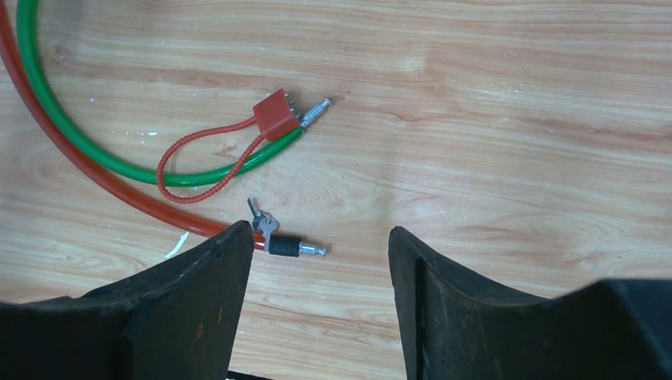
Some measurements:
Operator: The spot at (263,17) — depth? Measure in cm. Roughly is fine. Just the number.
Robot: 29
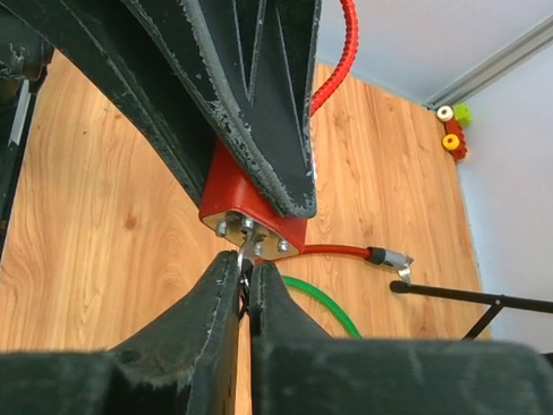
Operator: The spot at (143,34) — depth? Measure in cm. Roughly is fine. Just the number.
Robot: 13
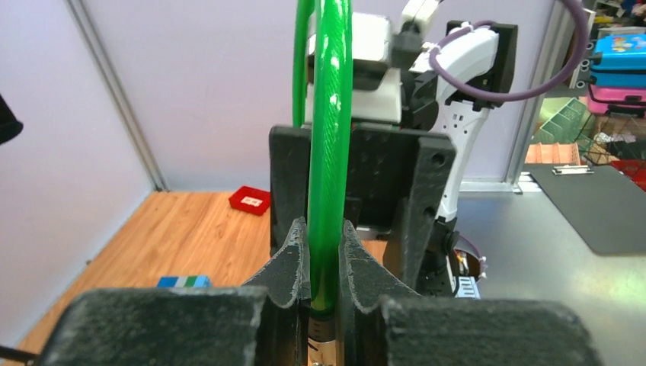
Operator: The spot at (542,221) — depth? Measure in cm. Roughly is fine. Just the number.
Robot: 75
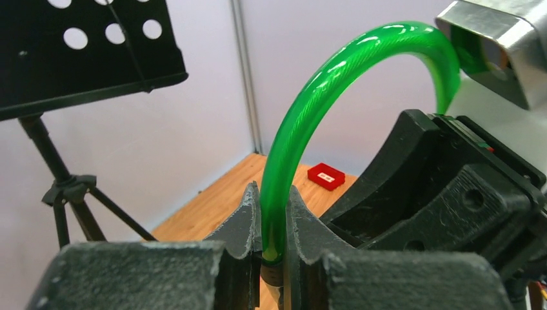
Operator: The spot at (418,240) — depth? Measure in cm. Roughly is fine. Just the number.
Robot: 12
